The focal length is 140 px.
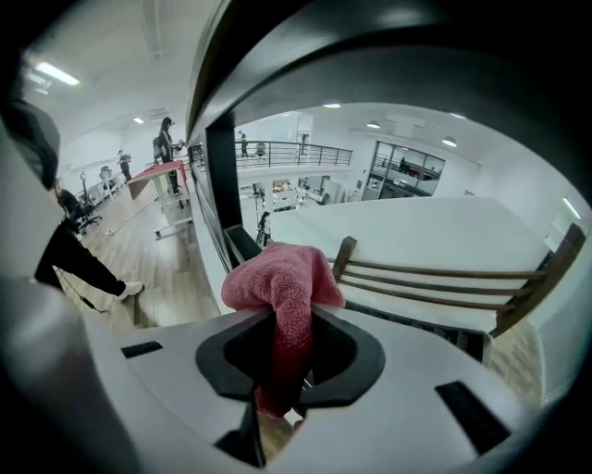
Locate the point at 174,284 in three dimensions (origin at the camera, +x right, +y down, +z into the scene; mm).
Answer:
(-1058, 438, 1018)

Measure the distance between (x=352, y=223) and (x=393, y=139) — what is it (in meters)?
7.687

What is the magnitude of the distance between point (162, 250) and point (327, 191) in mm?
10671

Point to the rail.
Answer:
(371, 55)

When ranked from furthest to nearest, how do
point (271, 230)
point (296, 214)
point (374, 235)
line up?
1. point (271, 230)
2. point (296, 214)
3. point (374, 235)

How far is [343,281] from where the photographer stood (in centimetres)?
224.8

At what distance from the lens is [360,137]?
278.70 inches

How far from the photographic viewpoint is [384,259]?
5.220 feet

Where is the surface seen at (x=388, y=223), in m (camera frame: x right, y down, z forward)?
(1.120, -0.146, 1.457)

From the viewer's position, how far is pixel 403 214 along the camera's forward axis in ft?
4.200

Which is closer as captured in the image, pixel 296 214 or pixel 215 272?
pixel 215 272

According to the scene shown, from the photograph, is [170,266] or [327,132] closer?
[170,266]

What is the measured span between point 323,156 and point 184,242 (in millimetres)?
7508

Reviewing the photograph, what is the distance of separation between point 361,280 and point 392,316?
672mm

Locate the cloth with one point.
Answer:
(281,286)

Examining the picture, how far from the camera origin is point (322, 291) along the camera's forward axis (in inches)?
4.92

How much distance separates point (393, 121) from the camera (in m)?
4.262

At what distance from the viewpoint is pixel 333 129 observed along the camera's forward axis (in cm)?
620.0

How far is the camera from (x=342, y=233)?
2.038 m
